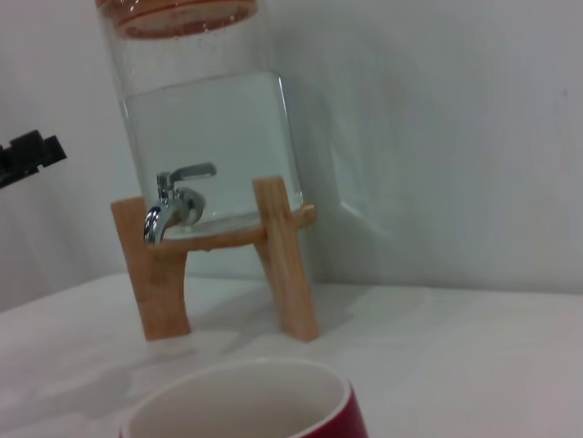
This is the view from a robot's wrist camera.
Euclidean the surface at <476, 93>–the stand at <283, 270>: 9 inches
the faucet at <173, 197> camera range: 19 inches
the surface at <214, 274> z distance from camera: 32 inches
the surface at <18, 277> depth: 49 inches
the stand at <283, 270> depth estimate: 19 inches
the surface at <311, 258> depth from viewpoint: 27 inches
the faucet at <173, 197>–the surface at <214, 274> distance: 14 inches
